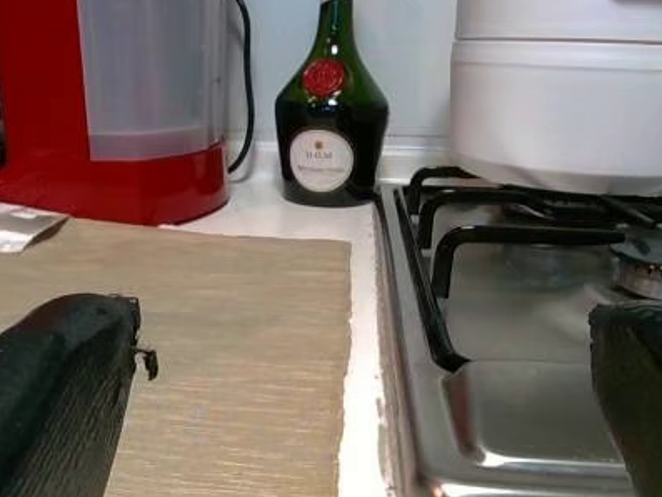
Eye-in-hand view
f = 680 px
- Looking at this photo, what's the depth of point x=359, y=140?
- About 57.4 centimeters
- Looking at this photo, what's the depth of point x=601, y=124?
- About 42.2 centimeters
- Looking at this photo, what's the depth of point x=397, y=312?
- About 33.2 centimeters
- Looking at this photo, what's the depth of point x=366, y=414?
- About 25.5 centimeters
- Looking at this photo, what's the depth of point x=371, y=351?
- About 30.9 centimeters
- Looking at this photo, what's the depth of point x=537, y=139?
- About 43.8 centimeters
